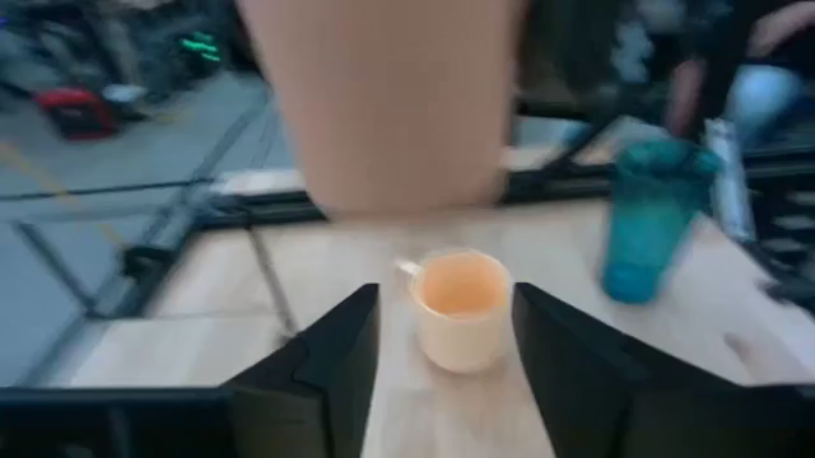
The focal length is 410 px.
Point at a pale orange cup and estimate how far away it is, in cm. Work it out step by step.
Location: (462, 280)
Edge pixels: (450, 250), (480, 369)
Size in pixels = sqrt((480 - 450)^2 + (369 - 250)^2) = 123 px
Actual size: about 11.3 cm
Depth = focal length * actual size / size in pixels = 410 * 11.3 / 123 = 37.7 cm
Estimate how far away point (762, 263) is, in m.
0.457
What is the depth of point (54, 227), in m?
2.386
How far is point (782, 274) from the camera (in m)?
0.437
